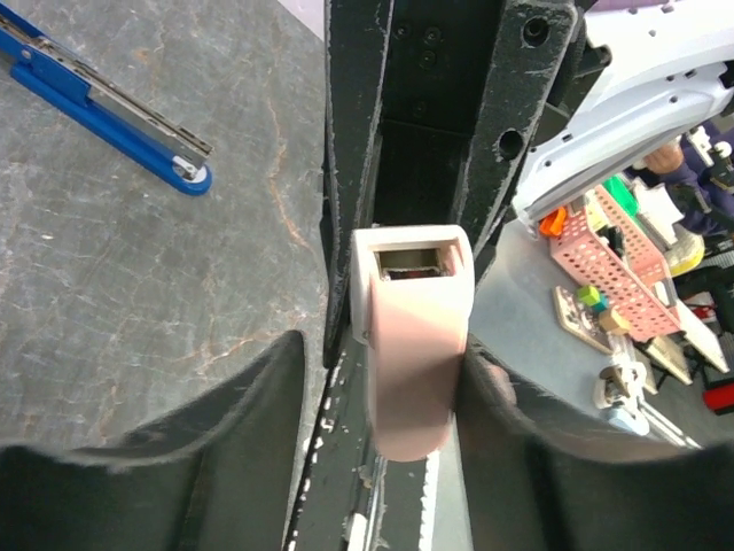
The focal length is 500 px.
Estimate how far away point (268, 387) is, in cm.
9.7
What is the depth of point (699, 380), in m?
3.509
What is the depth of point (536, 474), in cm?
6.4
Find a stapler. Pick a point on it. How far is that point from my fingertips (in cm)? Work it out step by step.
Where the fingertips would meet: pixel (376, 339), depth ≈ 14.9 cm
Stapler: pixel (101, 101), depth ≈ 36.4 cm
Ahead = object depth - fingertip depth = 36.4 - 14.9 = 21.5 cm
Right of the fingertips ≈ -20.7 cm
Down from the fingertips ≈ -14.8 cm
Distance = √(ahead² + right² + down²) = √(21.5² + (-20.7)² + (-14.8)²) = 33.3 cm
